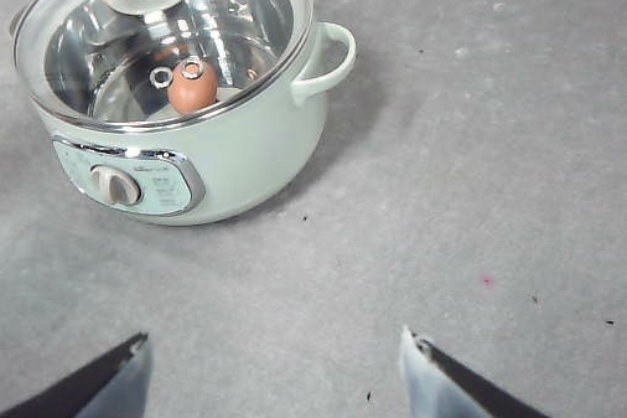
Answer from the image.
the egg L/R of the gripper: left
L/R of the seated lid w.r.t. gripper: left
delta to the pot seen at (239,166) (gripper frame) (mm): left 35, then down 31, then forward 304
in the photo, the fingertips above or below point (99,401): above
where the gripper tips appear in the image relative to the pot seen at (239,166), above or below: below
